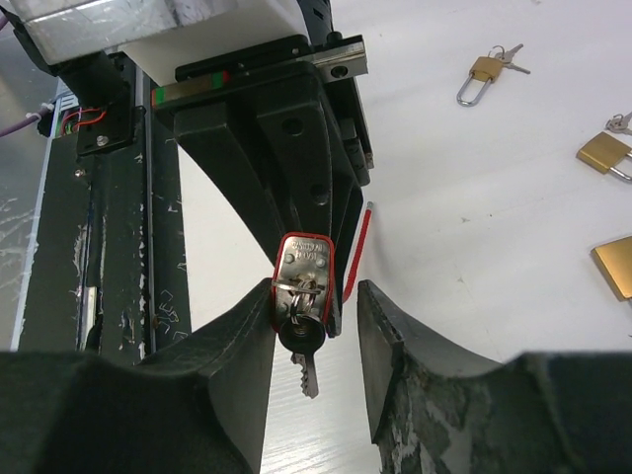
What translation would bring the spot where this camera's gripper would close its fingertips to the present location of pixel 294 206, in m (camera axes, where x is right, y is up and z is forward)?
(-0.009, 0.033, 0.010)

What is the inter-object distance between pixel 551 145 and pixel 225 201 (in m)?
0.34

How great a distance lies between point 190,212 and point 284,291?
1.000 feet

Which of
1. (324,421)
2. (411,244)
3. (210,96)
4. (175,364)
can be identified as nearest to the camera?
(175,364)

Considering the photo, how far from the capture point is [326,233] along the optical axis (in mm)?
162

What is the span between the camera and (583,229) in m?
0.34

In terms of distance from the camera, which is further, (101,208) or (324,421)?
(101,208)

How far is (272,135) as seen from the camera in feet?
0.43

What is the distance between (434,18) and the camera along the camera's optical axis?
0.52 meters

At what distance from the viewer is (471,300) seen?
0.32m

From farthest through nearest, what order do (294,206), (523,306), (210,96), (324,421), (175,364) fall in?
(523,306) → (324,421) → (294,206) → (210,96) → (175,364)

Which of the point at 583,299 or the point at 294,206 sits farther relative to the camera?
the point at 583,299

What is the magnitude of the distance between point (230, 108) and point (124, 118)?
431 mm

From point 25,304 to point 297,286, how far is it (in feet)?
1.22

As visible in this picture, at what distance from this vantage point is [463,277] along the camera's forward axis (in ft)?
1.08

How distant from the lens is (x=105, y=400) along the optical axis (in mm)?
37

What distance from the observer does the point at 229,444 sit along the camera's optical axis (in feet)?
0.23

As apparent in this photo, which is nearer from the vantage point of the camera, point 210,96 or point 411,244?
point 210,96

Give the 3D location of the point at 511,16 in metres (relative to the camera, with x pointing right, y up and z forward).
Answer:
(0.247, 0.291, 0.494)

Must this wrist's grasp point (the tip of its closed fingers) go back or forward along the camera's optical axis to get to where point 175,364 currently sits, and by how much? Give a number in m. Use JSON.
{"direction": "back", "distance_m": 0.080}

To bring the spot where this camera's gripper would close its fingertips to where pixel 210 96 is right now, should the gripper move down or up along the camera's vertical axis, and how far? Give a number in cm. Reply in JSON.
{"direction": "up", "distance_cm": 6.7}

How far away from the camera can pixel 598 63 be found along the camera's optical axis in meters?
0.43

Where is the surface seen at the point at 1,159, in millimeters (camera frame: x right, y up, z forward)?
(-413, 107, 496)

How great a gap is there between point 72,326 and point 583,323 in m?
0.44

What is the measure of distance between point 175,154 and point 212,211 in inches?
4.66

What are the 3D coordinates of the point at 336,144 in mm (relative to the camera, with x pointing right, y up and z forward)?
(7, 40, 159)

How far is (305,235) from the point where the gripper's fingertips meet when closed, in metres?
0.02
